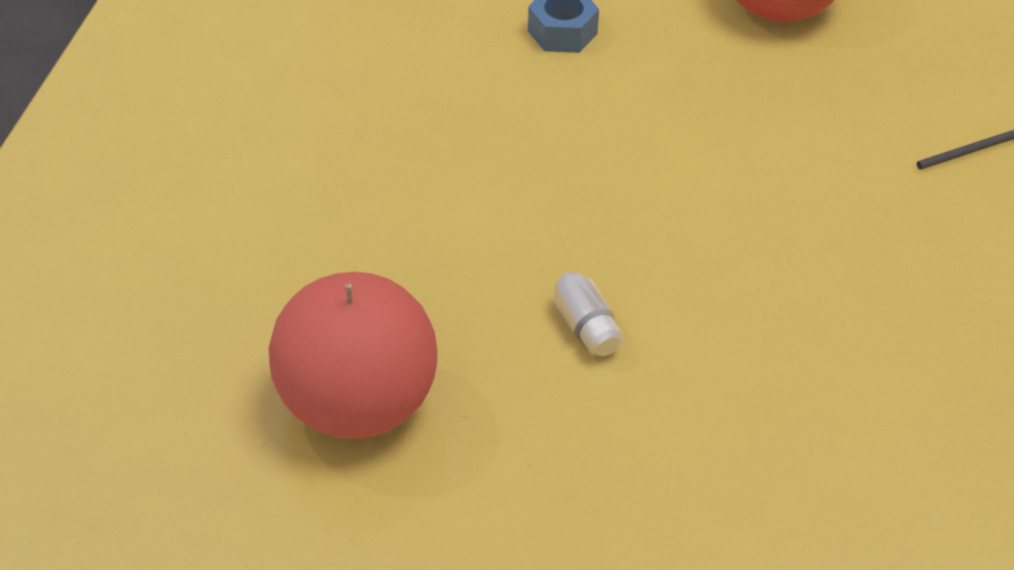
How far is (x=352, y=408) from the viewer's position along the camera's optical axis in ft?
2.426

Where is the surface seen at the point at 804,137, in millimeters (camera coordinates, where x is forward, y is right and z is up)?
(911, 148, 73)

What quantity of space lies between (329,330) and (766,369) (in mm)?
200

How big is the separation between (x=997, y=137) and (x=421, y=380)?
33.8cm

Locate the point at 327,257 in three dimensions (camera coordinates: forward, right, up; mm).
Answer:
(850, -83, 13)

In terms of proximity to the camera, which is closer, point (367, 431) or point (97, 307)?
point (367, 431)

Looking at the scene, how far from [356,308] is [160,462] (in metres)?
0.110

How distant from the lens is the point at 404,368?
74.2 centimetres

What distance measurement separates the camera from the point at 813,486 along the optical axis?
2.512ft

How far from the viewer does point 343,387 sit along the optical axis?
0.735 metres

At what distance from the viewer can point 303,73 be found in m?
0.938

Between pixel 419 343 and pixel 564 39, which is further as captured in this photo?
pixel 564 39

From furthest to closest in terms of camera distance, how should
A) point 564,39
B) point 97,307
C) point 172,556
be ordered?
point 564,39 > point 97,307 > point 172,556

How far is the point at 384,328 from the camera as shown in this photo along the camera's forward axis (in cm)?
74.0

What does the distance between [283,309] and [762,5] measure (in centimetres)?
33.0

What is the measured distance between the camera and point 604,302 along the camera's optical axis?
0.810 meters

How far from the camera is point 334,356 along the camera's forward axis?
2.406ft
